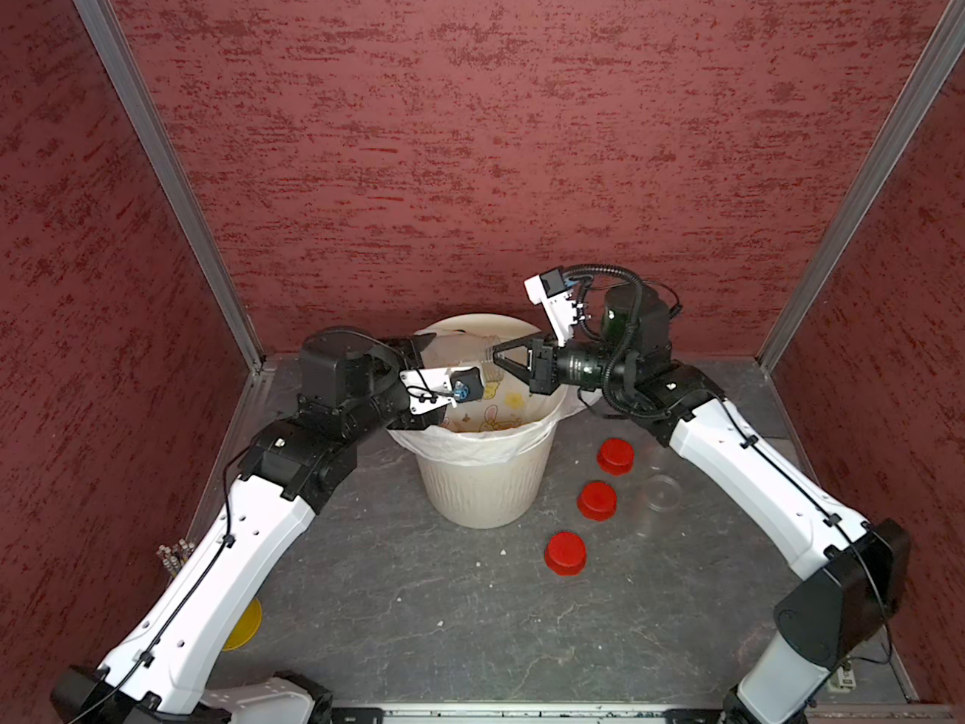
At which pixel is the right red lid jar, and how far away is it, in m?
(640, 501), 1.007 m
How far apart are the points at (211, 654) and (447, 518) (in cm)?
56.9
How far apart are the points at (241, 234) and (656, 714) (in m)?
1.097
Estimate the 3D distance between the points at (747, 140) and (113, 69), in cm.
98.5
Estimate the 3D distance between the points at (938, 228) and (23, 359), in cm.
126.3
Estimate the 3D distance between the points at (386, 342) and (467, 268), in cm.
50.0
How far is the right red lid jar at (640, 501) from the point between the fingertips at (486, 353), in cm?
48.5
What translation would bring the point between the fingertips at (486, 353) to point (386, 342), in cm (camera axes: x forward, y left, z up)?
-7.7, 11.8, 0.6
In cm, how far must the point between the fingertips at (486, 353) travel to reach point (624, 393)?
19.9
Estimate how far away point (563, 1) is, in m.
0.734
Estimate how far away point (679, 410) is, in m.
0.550
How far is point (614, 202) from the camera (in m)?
0.963
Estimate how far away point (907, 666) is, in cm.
86.0
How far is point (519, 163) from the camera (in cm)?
91.0
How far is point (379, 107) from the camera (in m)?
0.840
